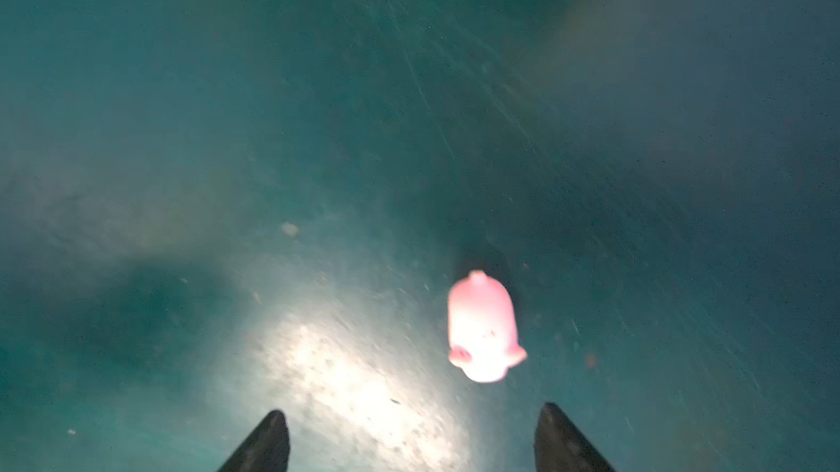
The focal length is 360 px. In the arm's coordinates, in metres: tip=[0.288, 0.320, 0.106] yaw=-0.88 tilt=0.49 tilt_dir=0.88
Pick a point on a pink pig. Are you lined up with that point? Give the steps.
Pink pig: pixel (487, 351)
Going straight down, the gripper lands at: (417, 329)
Error right in the image ≈ 0.032 m
Error up in the image ≈ -0.002 m
Image right, in the arm's axes = (cos(yaw), sin(yaw)) = (cos(-0.88), sin(-0.88)) = (0.637, -0.771)
Image up, in the arm's axes = (-sin(yaw), cos(yaw)) = (0.771, 0.637)
Move = error right * image right + error up * image up = 0.032 * (0.637, -0.771) + (-0.002) * (0.771, 0.637) = (0.019, -0.026) m
Target = tip + move = (0.288, 0.320) + (0.019, -0.026) = (0.307, 0.294) m
Distance to move = sqrt(0.019^2 + (-0.026)^2) = 0.032 m
Lined up (within 0.02 m)? 0.032 >= 0.02, so no
